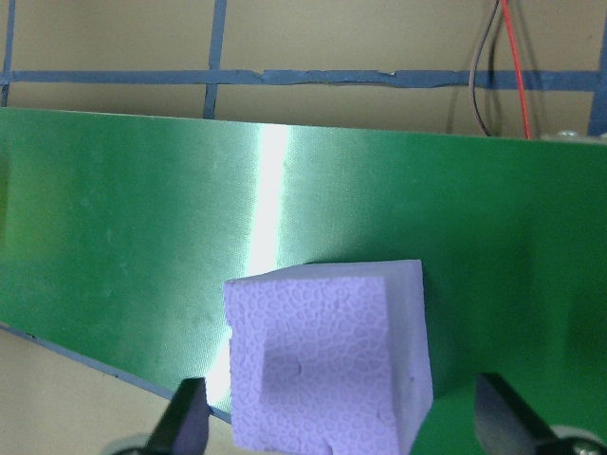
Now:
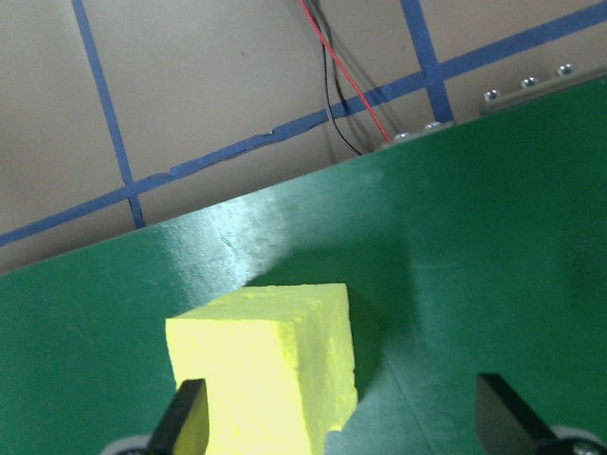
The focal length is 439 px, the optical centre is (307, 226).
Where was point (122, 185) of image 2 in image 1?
[206, 68]
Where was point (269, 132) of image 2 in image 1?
[391, 73]
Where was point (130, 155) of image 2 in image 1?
[226, 39]
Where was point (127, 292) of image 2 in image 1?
[179, 180]
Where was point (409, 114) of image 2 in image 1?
[560, 114]
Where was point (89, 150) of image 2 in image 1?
[185, 17]
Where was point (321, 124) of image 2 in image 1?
[453, 86]
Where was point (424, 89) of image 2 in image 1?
[591, 93]
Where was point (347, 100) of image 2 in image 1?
[496, 71]
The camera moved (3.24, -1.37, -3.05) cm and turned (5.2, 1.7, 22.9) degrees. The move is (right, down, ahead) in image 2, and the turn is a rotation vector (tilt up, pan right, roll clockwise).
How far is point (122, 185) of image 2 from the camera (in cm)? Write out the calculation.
Match in image 1: (206, 68)
Lens distortion: small
Without the rotation = (206, 68) rotated by (-5.2, -1.7, -22.9) degrees = (150, 162)
Parallax in x = 150 - 122 = 28 px
Pixels from centre = 150 - 307 = -157 px
Depth = (focal length * move right - pixels from centre * move ahead) / parallax = (439 * 3.24 - (-157) * (-3.05)) / 28 = (1422.36 - 478.85) / 28 = 943.51 / 28 = 33.7 cm
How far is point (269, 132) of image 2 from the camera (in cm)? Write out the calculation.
Match in image 1: (391, 73)
Lens distortion: small
Without the rotation = (391, 73) rotated by (-5.2, -1.7, -22.9) degrees = (319, 99)
Parallax in x = 319 - 269 = 50 px
Pixels from centre = 319 - 307 = 12 px
Depth = (focal length * move right - pixels from centre * move ahead) / parallax = (439 * 3.24 - 12 * (-3.05)) / 50 = (1422.36 - (-36.6)) / 50 = 1458.96 / 50 = 29.2 cm
